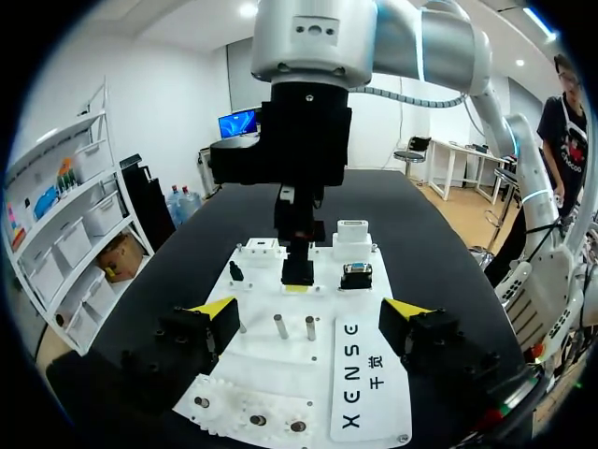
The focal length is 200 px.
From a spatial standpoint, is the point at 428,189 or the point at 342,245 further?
the point at 428,189

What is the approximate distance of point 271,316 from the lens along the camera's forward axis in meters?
0.217

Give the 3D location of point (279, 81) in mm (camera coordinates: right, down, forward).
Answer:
(-19, -97, 103)

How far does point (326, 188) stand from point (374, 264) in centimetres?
35.2

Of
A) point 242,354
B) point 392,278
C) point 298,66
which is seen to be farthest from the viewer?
point 392,278

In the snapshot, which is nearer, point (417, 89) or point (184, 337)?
point (184, 337)

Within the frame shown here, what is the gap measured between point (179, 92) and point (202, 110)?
1.727 feet

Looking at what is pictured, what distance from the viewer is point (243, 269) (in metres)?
0.297

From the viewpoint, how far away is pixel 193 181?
2.276 metres

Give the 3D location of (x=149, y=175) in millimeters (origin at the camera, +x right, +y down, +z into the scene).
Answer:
(-1480, -500, 1353)

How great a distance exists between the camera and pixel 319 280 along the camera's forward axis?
26.9cm

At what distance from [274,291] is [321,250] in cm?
10.9

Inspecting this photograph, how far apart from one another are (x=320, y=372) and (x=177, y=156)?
8.477 ft

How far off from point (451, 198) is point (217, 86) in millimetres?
3850

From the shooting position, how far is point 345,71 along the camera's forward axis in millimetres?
93

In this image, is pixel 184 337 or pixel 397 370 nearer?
pixel 184 337

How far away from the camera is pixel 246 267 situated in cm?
30.1

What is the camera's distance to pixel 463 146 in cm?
181.6

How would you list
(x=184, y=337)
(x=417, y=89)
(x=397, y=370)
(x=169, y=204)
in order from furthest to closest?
(x=417, y=89), (x=169, y=204), (x=397, y=370), (x=184, y=337)

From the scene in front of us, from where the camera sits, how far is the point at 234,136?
2638mm

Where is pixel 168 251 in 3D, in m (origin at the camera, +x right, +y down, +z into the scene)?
(-0.314, 0.050, 0.361)

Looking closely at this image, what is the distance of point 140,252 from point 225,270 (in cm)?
148.7

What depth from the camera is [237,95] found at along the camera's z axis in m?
2.593
